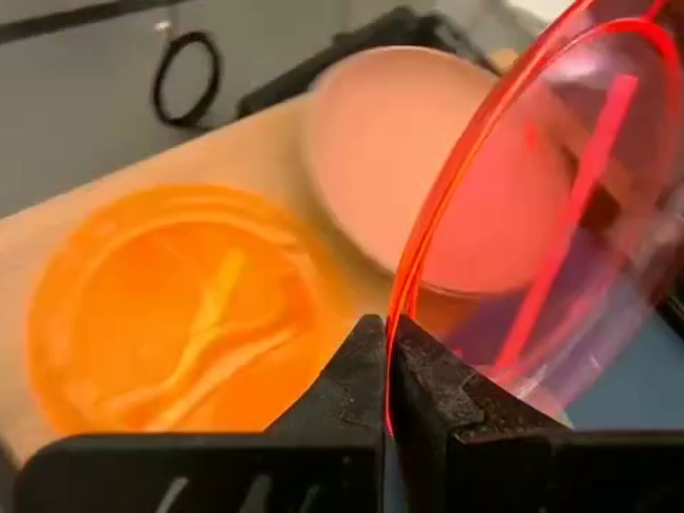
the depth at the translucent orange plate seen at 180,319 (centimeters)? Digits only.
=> 22.6
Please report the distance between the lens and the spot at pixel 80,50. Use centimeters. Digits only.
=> 130.0
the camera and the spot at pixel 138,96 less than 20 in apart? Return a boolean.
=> False
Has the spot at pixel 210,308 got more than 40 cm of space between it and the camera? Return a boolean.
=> False
